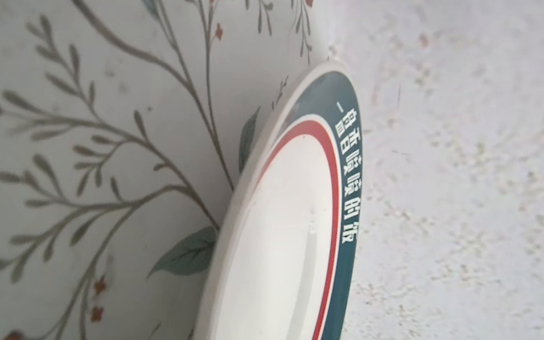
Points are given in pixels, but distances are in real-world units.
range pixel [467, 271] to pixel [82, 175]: 29.7 centimeters.
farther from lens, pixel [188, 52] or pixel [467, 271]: Pixel [467, 271].
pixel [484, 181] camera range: 25.6 centimeters.
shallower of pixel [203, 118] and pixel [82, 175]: Pixel [82, 175].
